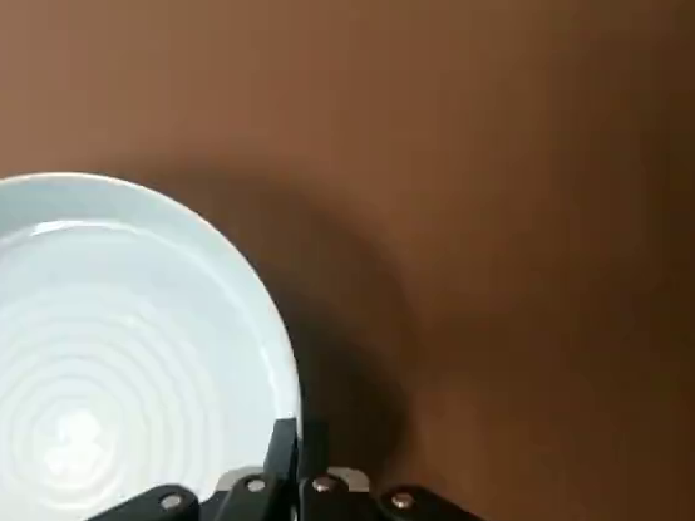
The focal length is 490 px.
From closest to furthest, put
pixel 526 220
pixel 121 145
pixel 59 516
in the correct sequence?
pixel 59 516 < pixel 121 145 < pixel 526 220

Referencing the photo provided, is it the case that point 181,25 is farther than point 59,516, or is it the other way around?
point 181,25

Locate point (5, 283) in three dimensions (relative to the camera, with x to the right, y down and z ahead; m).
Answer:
(-0.117, 0.008, 0.161)

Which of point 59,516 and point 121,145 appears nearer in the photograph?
point 59,516

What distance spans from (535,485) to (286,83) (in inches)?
7.80

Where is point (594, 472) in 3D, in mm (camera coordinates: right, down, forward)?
(105, 90, 206)

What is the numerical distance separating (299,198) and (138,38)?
0.094m

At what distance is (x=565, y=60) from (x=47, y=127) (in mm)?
224

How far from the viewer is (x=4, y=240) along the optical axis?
160 mm

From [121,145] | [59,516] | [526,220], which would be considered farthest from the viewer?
[526,220]

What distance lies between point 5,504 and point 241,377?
90 millimetres

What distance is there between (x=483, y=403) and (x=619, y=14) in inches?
7.41

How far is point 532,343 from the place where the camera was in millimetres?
208

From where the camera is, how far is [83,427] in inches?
6.28

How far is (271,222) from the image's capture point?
198mm

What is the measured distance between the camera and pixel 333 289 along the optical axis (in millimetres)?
199

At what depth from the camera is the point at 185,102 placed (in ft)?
0.652

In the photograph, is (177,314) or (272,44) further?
(272,44)

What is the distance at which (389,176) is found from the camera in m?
0.207

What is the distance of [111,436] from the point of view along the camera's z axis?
16.0 cm

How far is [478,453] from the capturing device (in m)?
0.200

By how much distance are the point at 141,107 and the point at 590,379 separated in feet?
0.724

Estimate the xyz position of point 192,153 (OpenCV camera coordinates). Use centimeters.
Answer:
(-6.3, -4.3, 19.7)
